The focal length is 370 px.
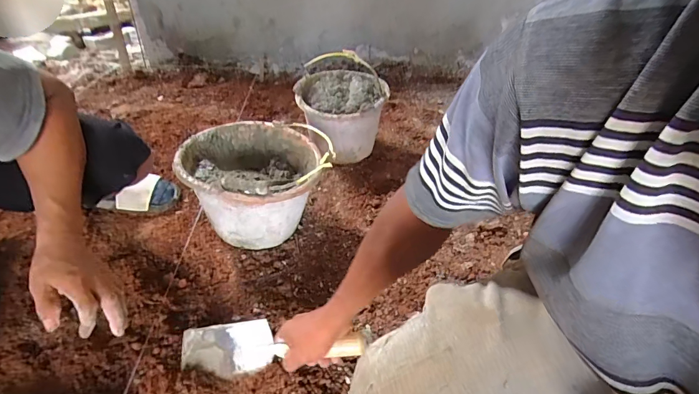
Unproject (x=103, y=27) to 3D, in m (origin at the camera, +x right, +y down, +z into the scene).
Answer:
(-1.123, -0.771, 1.681)

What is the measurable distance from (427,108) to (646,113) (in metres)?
1.255

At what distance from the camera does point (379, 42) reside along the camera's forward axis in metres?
1.598

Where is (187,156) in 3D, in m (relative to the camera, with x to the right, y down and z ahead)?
(-0.332, -0.083, 0.754)

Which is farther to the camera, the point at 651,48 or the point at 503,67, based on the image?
the point at 503,67

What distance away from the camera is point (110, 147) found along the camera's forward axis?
22.79 inches

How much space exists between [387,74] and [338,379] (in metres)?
1.369

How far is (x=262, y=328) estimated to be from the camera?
61.6 cm

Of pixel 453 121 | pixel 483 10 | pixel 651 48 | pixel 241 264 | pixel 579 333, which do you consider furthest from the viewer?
pixel 483 10

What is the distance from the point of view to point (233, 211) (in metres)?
0.697

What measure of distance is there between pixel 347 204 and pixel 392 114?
0.537 metres

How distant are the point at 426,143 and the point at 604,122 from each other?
40.93 inches

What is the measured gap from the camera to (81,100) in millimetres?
1307

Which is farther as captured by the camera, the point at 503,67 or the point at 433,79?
the point at 433,79

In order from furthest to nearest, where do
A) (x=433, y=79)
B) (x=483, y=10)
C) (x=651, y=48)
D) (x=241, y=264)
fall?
(x=433, y=79)
(x=483, y=10)
(x=241, y=264)
(x=651, y=48)

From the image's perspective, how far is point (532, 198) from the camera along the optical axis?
252mm

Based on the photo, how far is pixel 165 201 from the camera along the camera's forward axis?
881 millimetres

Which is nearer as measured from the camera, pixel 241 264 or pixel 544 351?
pixel 544 351

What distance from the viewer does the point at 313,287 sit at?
0.724m

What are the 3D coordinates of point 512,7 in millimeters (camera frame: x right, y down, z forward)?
(645, -749, 1460)

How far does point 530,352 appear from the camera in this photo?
249 millimetres

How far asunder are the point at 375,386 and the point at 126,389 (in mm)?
514

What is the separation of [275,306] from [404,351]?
0.465 meters
